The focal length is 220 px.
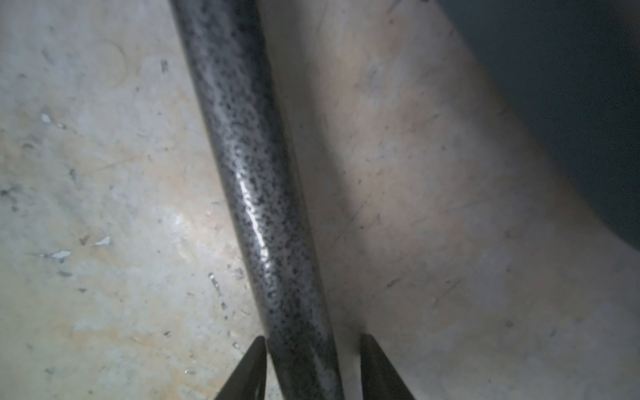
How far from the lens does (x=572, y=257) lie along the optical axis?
3.17 inches

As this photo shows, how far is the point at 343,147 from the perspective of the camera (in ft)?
0.258

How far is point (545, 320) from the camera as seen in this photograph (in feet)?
0.281

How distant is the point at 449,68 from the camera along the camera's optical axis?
0.072 meters

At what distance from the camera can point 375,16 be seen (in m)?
0.071

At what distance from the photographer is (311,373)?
0.250 feet

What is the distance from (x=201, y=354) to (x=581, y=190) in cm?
15.6

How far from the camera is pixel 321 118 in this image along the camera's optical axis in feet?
0.254

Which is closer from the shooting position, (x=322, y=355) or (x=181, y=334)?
(x=322, y=355)

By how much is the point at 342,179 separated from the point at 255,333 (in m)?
0.070

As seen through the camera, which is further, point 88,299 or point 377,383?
point 88,299

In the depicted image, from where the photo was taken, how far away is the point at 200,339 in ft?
0.324

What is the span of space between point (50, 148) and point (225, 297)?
0.087 m

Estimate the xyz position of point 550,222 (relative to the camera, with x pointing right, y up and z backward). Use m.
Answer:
(0.082, -0.003, -0.079)

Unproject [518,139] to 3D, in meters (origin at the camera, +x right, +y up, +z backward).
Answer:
(0.067, 0.022, -0.074)

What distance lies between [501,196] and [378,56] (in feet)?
0.202

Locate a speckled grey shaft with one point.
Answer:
(255,174)
